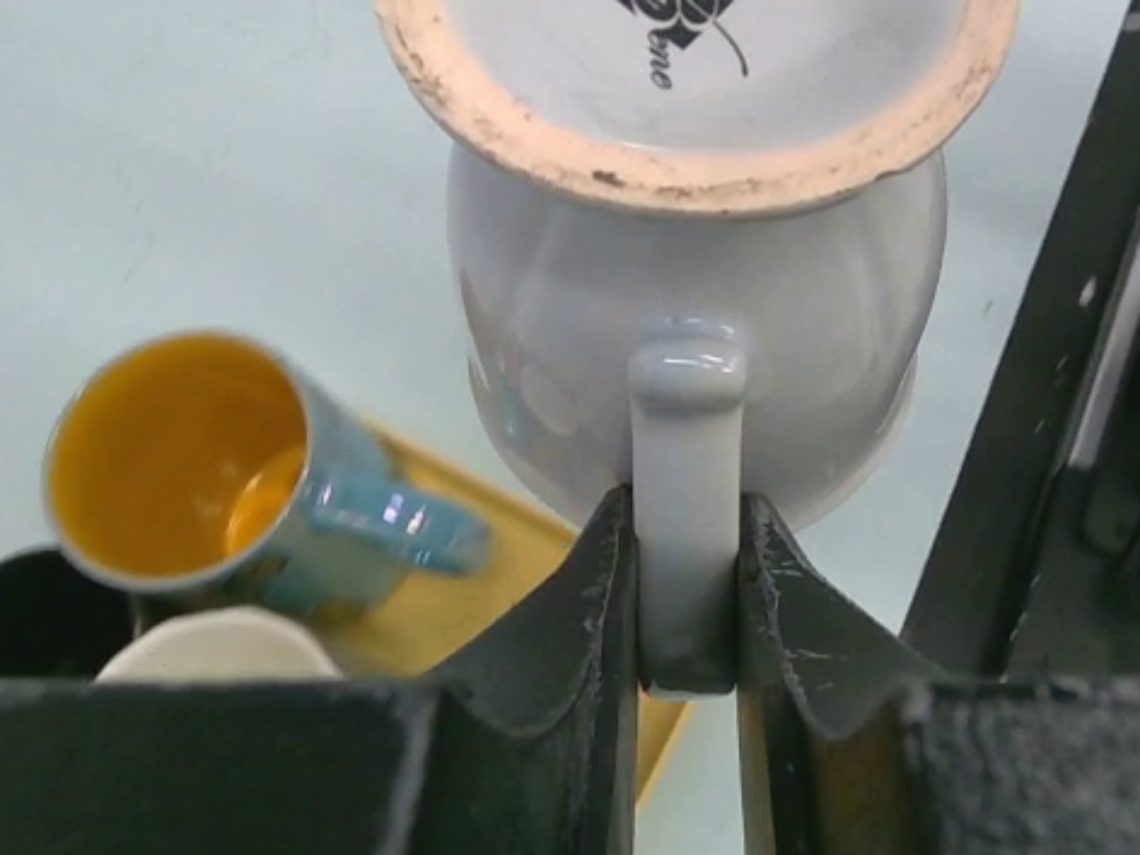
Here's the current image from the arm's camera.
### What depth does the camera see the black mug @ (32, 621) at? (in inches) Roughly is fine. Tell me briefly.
In camera coordinates, the black mug @ (32, 621) has a depth of 12 in.

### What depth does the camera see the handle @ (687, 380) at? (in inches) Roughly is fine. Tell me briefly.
In camera coordinates, the handle @ (687, 380) has a depth of 4 in.

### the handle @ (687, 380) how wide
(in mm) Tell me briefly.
The handle @ (687, 380) is approximately 13 mm in width.

